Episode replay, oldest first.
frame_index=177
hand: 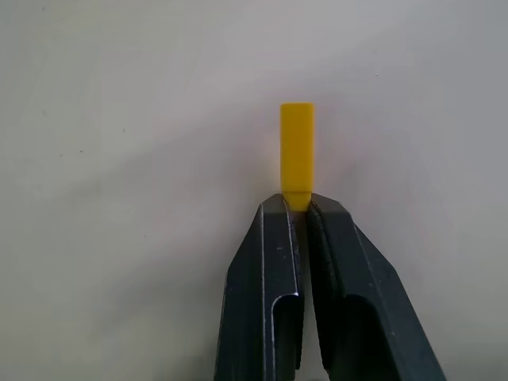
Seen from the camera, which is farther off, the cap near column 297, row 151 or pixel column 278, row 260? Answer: cap near column 297, row 151
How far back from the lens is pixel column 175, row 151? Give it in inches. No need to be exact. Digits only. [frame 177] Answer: 4
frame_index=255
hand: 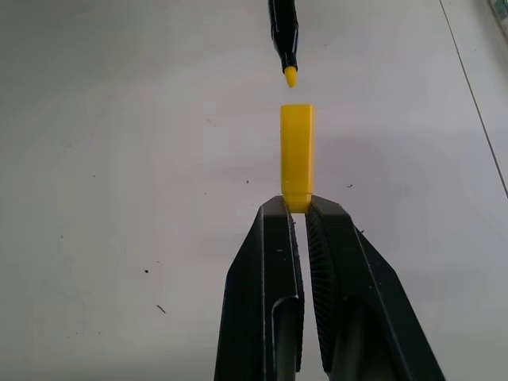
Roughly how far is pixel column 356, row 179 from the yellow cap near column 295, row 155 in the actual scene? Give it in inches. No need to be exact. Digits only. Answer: 4
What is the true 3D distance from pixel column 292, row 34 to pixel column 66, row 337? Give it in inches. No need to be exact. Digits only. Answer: 7
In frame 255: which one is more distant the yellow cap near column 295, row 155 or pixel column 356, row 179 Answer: pixel column 356, row 179
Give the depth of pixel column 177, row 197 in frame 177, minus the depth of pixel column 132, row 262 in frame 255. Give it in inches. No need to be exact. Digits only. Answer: -2
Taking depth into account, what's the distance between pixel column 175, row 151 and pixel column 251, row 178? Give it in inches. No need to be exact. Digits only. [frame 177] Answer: 1
